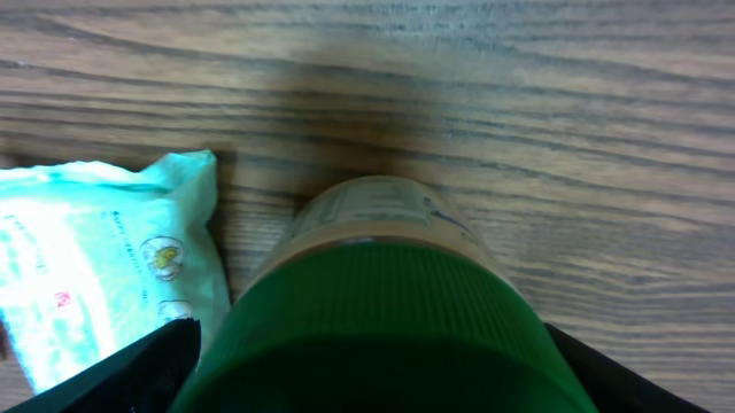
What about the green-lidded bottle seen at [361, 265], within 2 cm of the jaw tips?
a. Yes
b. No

b

